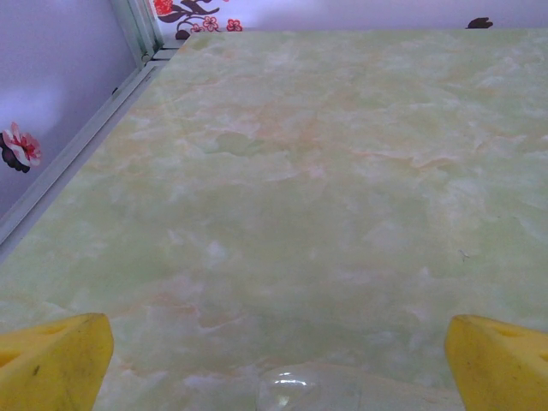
Prompt: Camera-wise, the spot at pixel x=210, y=147 or the spot at pixel x=362, y=237, which is closer?
Response: The spot at pixel x=362, y=237.

Prompt: Camera-wise, the spot at pixel x=72, y=223 or the spot at pixel x=342, y=269, which is closer?
Response: The spot at pixel x=342, y=269.

Prompt: Camera-wise, the spot at pixel x=371, y=124 or the spot at pixel x=305, y=292, which is closer?
Response: The spot at pixel x=305, y=292.

Prompt: what depth is the spot at pixel x=98, y=169 at
Give it in cm.
Response: Roughly 25.9cm.

Prompt: I'm wondering how far the spot at pixel x=362, y=237 is from the spot at pixel x=72, y=223. Give it in cm.
Response: Roughly 18.9cm.

Prompt: Please estimate how far the spot at pixel x=305, y=292 lies from the spot at pixel x=371, y=124. Give it in cm.
Response: Roughly 15.2cm.

Prompt: Estimate how far the spot at pixel x=98, y=169 lies from the spot at pixel x=342, y=269 in the physical scene. Give it in cm.
Response: Roughly 19.9cm.

